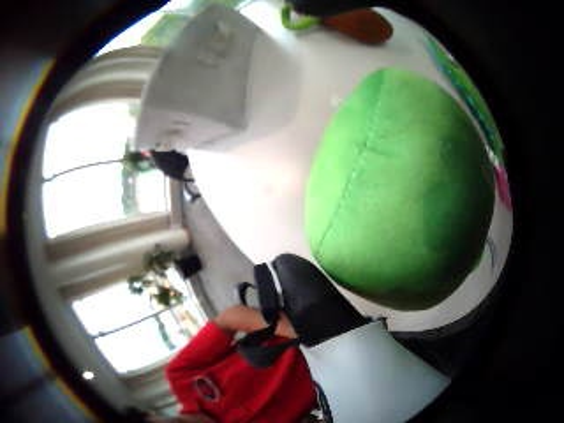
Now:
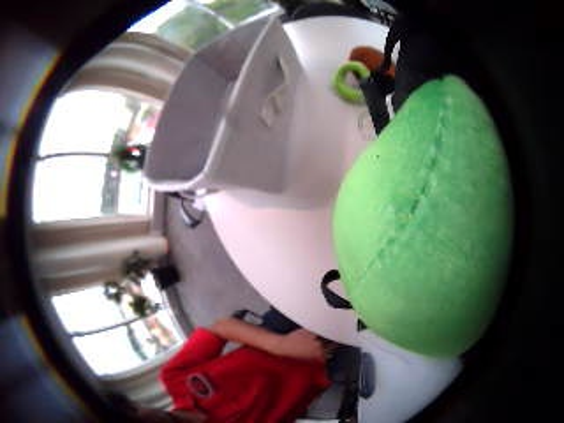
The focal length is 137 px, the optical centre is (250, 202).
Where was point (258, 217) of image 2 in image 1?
[230, 165]
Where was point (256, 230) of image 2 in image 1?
[230, 179]
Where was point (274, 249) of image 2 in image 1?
[248, 196]
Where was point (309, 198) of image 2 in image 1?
[274, 126]
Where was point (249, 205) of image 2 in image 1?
[222, 155]
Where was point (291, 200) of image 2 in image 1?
[257, 134]
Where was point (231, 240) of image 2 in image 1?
[213, 198]
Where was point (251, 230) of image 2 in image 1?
[226, 181]
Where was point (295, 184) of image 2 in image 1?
[259, 117]
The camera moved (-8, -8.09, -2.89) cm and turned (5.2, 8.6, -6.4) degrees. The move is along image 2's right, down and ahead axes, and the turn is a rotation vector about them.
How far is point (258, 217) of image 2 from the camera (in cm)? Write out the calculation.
In image 1: (230, 165)
Lens distortion: small
With the camera's turn undone = (230, 165) rotated by (-5.2, -8.6, 6.4) degrees = (213, 174)
Parallax in x = 213 - 258 = -45 px
Pixels from centre = 213 - 250 = -37 px
Depth = (focal length · move right - pixels from centre · move ahead) / parallax = (137 · (-8) - (-37) · (-2.89)) / (-45) = (-1096 - 106.93) / (-45) = -1202.93 / (-45) = 26.7 cm
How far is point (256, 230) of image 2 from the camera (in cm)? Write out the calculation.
In image 1: (230, 179)
Lens distortion: small
With the camera's turn undone = (230, 179) rotated by (-5.2, -8.6, 6.4) degrees = (211, 188)
Parallax in x = 211 - 256 = -45 px
Pixels from centre = 211 - 250 = -39 px
Depth = (focal length · move right - pixels from centre · move ahead) / parallax = (137 · (-8) - (-39) · (-2.89)) / (-45) = (-1096 - 112.71) / (-45) = -1208.71 / (-45) = 26.9 cm
